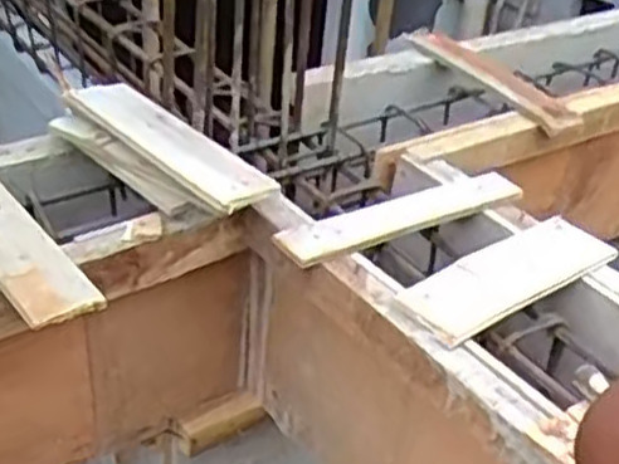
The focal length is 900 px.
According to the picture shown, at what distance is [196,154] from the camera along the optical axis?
980 mm

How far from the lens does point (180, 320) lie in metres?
1.101

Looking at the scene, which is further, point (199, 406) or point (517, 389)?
point (199, 406)

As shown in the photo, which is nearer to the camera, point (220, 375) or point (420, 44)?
point (220, 375)

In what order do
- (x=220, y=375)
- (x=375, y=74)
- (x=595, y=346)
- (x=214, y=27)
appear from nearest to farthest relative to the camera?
(x=595, y=346) < (x=214, y=27) < (x=220, y=375) < (x=375, y=74)

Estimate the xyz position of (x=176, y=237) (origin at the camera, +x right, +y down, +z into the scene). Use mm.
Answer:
(-148, 6, 1007)

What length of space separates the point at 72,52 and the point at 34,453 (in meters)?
0.777

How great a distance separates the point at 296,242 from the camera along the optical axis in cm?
97.0

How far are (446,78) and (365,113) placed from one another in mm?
190

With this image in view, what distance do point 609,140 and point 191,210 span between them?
2.612ft

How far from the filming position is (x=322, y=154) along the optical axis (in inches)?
50.40

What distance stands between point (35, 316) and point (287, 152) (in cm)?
50.1

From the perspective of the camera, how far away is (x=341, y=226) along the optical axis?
101.2 cm

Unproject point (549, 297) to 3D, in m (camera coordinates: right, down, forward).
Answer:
(0.261, 0.071, 0.981)

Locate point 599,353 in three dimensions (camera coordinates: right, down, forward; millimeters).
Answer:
(316, 133, 980)

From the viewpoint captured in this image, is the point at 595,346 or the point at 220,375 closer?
the point at 595,346

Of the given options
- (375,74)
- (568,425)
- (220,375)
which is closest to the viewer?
(568,425)

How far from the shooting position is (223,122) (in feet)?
4.120

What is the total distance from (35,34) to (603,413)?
1.575m

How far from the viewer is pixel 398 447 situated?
1.023 meters

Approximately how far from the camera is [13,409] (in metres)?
0.988

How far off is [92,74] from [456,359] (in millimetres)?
1038

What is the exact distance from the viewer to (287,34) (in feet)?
3.905
